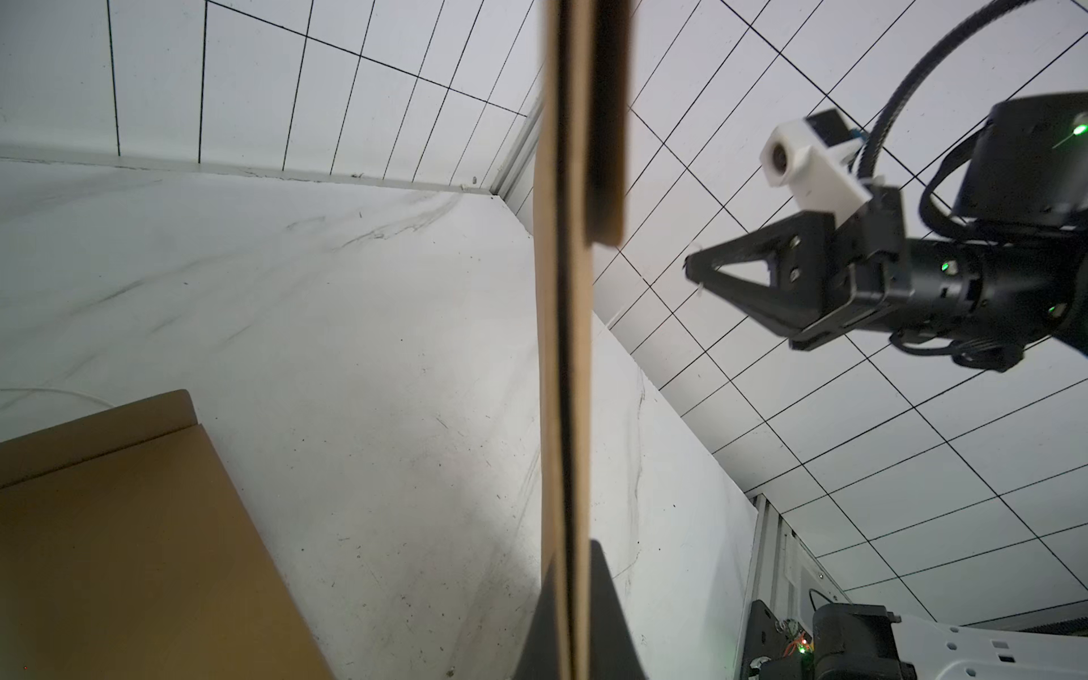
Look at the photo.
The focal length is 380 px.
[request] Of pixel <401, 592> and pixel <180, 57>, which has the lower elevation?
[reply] pixel <401, 592>
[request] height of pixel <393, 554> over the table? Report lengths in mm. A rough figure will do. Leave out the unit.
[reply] 0
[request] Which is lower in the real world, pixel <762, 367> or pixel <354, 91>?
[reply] pixel <354, 91>
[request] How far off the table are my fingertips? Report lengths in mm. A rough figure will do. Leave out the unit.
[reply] 231
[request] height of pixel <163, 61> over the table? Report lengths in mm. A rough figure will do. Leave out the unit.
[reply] 75
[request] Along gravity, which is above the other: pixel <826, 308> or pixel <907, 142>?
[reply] pixel <907, 142>
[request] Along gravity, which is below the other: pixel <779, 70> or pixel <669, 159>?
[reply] pixel <669, 159>
